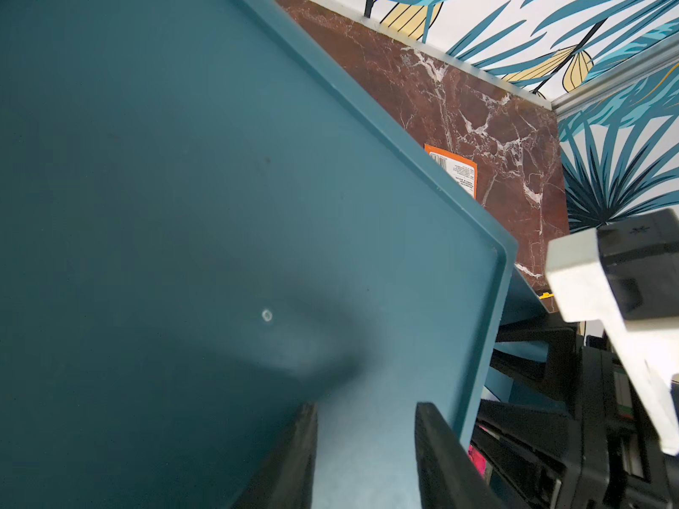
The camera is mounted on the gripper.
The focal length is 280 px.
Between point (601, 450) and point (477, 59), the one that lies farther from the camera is point (477, 59).
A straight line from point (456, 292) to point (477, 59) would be 57.1 centimetres long.
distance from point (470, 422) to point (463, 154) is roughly 44.2 centimetres
